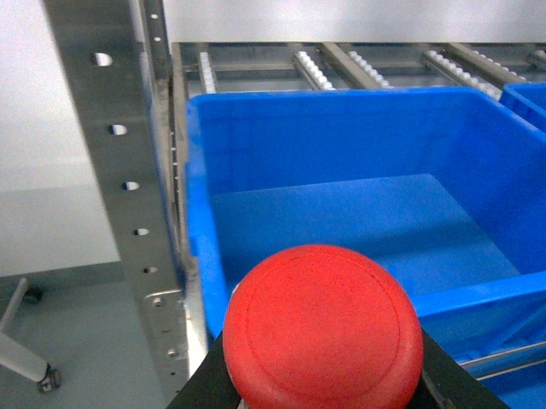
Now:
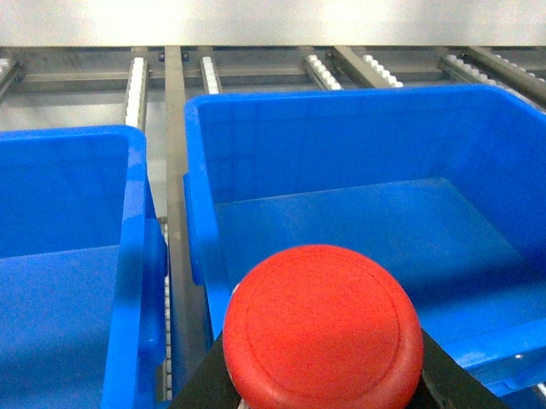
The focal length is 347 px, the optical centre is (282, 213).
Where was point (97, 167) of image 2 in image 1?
hidden
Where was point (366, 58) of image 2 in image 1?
[352, 54]
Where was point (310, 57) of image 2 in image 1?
[300, 53]
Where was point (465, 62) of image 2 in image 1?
[444, 57]
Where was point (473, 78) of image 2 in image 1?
[451, 73]
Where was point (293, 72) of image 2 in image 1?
[284, 67]
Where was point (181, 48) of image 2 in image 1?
[179, 44]
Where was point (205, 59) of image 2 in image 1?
[201, 54]
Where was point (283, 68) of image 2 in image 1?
[274, 63]
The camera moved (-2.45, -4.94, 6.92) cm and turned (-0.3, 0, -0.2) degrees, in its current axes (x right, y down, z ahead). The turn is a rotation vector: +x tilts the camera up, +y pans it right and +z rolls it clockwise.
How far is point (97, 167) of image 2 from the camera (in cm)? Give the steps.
Same point in image 1: hidden, so can't triangulate
Depth by eye ≈ 33.1 cm
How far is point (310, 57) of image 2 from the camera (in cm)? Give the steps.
Same point in image 1: (300, 53)
Lens distortion: small
Corrected for the turn = (300, 53) rotated by (0.3, 0, 0.2) degrees = (301, 51)
Disparity in x = 301 - 310 = -9 px, too small to triangulate
Depth by eye ≈ 94.2 cm
